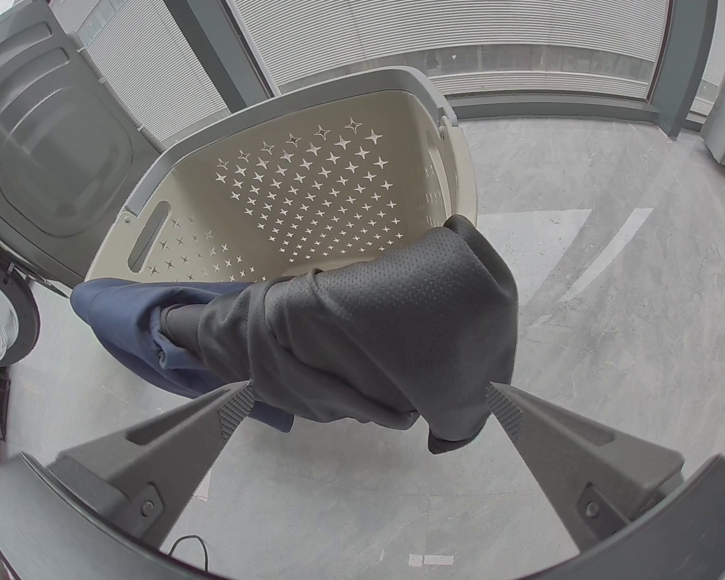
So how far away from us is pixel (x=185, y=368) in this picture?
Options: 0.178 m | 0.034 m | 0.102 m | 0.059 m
0.178 m
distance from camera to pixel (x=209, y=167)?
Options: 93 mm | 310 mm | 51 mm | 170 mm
310 mm
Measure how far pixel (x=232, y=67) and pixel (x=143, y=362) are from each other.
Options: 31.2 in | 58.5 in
31.2 in
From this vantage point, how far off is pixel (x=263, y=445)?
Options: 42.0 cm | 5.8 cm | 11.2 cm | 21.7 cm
42.0 cm
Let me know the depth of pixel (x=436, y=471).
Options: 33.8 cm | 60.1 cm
33.8 cm
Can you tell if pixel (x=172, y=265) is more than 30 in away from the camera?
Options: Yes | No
No
